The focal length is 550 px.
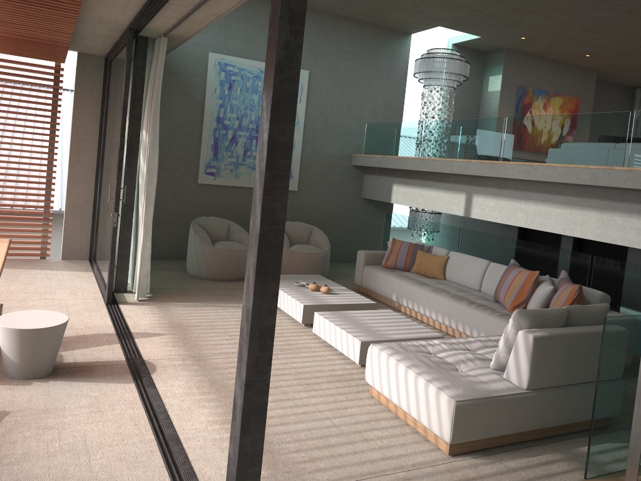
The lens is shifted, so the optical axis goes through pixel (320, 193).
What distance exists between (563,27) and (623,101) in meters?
5.35

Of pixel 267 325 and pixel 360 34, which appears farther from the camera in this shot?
pixel 360 34

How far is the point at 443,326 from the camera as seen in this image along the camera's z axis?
240 inches

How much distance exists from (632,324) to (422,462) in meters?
1.51

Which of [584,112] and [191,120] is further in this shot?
[584,112]

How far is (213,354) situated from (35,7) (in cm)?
325

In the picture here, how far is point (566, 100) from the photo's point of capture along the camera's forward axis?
1148 centimetres

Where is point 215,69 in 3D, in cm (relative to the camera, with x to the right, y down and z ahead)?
(-164, -196, 867)

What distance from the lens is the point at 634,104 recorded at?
13.2 m

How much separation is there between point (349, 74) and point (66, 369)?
7.01 m

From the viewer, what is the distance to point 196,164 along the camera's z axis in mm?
8701

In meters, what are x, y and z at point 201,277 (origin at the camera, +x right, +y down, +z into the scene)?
(-1.62, 1.14, 7.53)

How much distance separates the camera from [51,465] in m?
2.91

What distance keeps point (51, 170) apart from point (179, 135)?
1.87 meters

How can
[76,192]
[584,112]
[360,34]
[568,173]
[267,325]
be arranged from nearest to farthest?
1. [267,325]
2. [568,173]
3. [76,192]
4. [360,34]
5. [584,112]

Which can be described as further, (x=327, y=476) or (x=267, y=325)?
(x=327, y=476)

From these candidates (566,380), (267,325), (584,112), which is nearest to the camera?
(267,325)

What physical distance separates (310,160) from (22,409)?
661 cm

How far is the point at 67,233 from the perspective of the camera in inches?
313

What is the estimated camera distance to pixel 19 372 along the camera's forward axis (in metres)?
3.88

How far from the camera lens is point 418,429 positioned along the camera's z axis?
3635 mm

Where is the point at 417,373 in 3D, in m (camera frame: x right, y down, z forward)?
(0.64, 1.19, 3.67)

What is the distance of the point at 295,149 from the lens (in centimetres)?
941
